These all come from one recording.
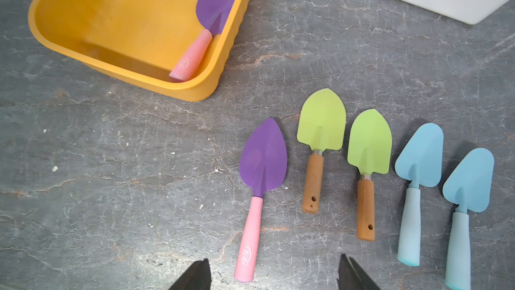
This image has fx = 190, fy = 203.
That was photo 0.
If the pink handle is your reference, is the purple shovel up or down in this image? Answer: up
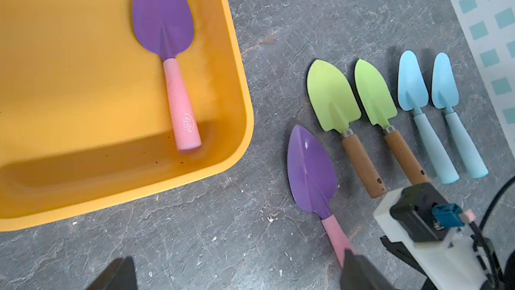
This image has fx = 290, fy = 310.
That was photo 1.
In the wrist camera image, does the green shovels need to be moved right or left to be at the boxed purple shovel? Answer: left
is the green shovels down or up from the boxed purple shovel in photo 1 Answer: down
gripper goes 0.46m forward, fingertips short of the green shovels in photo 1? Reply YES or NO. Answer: NO
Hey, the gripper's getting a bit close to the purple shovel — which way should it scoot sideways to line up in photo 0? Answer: left
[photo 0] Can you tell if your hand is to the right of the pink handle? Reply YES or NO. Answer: YES
